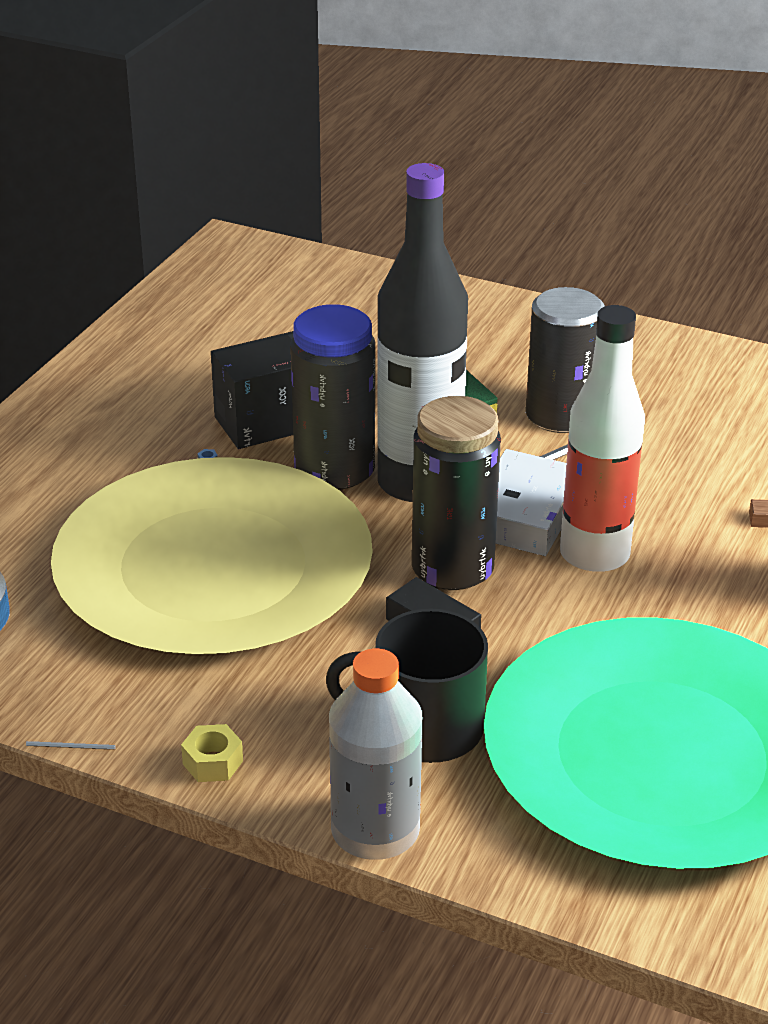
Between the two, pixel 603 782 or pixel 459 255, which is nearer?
pixel 603 782

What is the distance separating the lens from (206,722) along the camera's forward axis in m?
1.38

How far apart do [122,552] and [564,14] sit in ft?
10.47

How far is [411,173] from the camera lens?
145.9 centimetres

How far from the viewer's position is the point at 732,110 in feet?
13.93

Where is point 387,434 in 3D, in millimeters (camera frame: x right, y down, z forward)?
(3, -67, 1584)

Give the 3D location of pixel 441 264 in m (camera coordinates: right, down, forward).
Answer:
(0.047, -0.202, 1.495)

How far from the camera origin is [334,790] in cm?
125.7

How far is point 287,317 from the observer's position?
6.126 feet

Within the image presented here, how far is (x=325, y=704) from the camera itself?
1.40 metres

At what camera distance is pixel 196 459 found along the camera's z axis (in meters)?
1.63

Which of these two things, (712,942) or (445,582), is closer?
(712,942)

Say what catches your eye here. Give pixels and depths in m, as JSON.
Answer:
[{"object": "bottle", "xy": [604, 451], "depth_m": 1.461}, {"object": "nut", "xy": [212, 743], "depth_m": 1.354}]

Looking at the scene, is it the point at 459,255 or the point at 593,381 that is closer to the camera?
the point at 593,381

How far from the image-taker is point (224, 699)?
1.41 m

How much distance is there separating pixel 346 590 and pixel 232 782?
0.714 ft

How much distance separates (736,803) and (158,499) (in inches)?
22.67

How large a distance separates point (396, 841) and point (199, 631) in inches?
10.91
